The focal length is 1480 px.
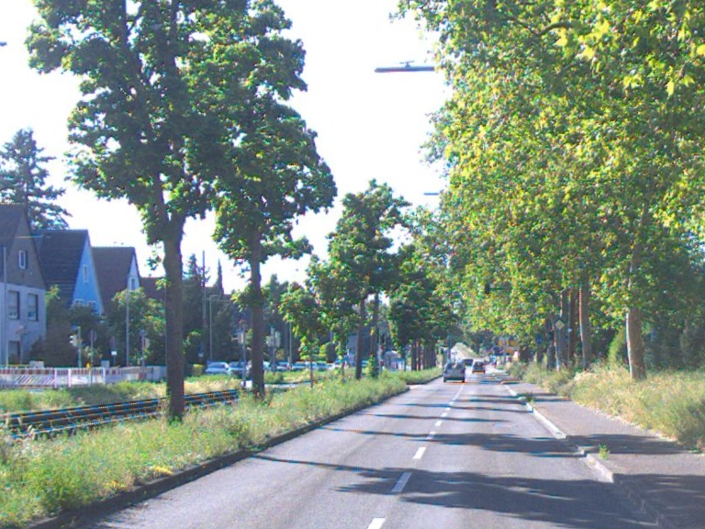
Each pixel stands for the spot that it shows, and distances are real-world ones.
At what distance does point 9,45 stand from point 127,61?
3811mm

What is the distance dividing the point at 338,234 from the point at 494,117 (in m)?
42.9

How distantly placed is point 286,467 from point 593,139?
9.29 m

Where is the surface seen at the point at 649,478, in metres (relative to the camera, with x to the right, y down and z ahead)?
(3.60, 2.48, 17.70)

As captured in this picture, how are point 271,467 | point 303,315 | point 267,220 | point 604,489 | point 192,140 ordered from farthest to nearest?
point 303,315 → point 267,220 → point 192,140 → point 271,467 → point 604,489

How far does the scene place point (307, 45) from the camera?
117 ft

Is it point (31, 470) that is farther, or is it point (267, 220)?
point (267, 220)

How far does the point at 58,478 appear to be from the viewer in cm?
1337

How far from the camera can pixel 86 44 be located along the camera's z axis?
24.3m

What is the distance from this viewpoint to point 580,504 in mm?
15638

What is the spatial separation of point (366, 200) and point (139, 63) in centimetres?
3927

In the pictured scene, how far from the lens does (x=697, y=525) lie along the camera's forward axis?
12.7 meters

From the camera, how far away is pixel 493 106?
2220 cm

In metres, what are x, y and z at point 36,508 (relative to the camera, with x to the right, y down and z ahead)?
(-2.70, 2.00, 13.00)

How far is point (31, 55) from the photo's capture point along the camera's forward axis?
26.4m

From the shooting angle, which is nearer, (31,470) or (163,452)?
(31,470)

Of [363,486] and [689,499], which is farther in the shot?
[363,486]

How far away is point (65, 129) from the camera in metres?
24.3

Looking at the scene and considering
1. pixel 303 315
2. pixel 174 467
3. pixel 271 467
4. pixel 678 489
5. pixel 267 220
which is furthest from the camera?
pixel 303 315

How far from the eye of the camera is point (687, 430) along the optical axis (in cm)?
2463

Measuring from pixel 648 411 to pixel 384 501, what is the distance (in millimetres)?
15300

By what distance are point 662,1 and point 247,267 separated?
26537 mm

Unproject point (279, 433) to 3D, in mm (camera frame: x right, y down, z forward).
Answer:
(-1380, 3042, 28257)
